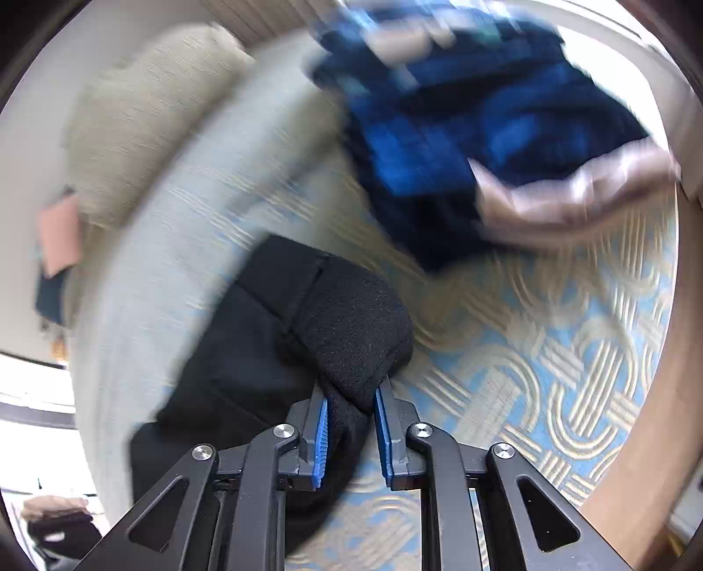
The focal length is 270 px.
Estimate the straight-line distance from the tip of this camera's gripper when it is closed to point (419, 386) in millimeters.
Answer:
57

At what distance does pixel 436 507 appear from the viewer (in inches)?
1.75

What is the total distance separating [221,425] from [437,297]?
0.647 feet

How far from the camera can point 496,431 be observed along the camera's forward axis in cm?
13.7

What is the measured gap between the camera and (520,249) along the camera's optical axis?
0.522ft

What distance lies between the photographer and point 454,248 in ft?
0.556

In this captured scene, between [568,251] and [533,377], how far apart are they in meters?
0.091

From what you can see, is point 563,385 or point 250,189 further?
point 250,189

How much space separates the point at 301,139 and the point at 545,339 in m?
0.312

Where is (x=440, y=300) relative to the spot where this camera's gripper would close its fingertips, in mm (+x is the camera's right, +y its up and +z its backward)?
(56, 38, -46)

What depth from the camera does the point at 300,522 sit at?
6.46 inches

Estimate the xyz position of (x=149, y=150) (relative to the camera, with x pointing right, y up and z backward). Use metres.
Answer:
(-0.466, 0.347, -0.412)

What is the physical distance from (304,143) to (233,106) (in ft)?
1.104

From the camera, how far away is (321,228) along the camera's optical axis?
8.93 inches

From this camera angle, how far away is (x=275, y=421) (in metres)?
0.178

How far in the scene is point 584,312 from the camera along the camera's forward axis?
0.428 feet

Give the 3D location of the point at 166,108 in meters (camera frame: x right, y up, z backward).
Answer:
(-0.424, 0.440, -0.381)

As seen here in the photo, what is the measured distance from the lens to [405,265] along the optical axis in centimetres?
19.2

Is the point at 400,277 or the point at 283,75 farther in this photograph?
the point at 283,75

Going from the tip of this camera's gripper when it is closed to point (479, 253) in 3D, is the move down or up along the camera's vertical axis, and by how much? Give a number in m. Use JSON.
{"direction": "up", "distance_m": 0.070}

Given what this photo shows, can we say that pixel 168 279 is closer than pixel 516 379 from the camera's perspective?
No

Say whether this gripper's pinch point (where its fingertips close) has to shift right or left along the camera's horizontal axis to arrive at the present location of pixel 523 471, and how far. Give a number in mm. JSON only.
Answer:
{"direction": "right", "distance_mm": 44}

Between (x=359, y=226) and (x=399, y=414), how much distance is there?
16.3 cm

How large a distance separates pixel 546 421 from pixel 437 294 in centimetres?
11.4

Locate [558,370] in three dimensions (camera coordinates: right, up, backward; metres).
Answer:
(0.126, -0.042, -0.130)

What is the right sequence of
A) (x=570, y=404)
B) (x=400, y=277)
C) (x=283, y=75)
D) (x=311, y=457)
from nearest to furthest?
(x=311, y=457)
(x=570, y=404)
(x=400, y=277)
(x=283, y=75)

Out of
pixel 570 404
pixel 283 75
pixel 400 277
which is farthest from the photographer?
pixel 283 75
